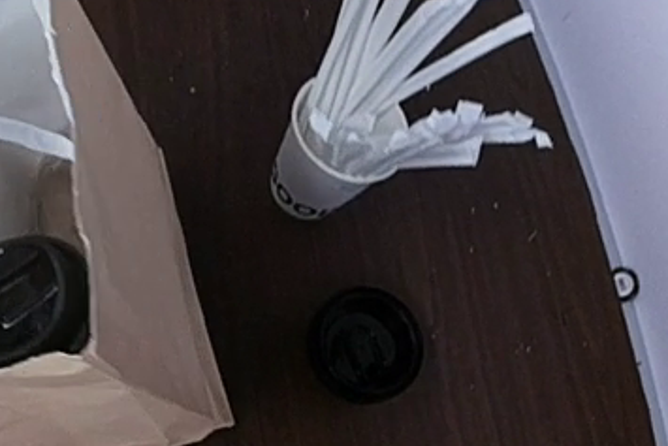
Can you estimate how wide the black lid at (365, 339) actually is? 8.9 cm.
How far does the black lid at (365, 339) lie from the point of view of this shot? 50.1 cm.
